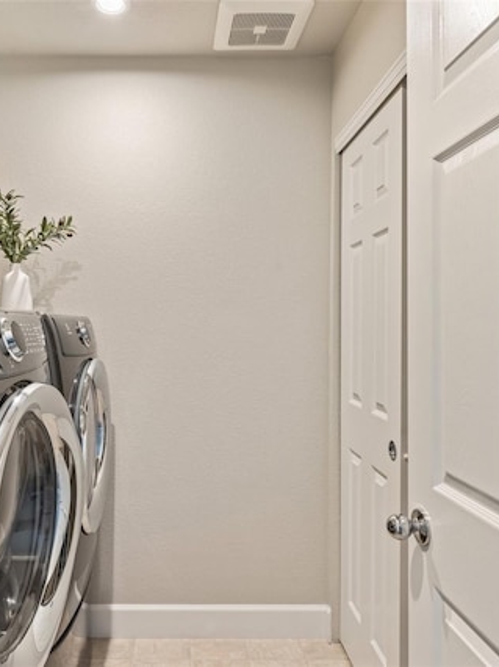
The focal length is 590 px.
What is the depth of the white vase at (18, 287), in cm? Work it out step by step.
Endpoints: (16, 263), (16, 311)
Physical size: about 17.8 cm
Apparent size = 311 - 263 = 48 px
Distance from the camera = focal length * physical size / apparent size = 590 * 17.8 / 48 = 218.8 cm
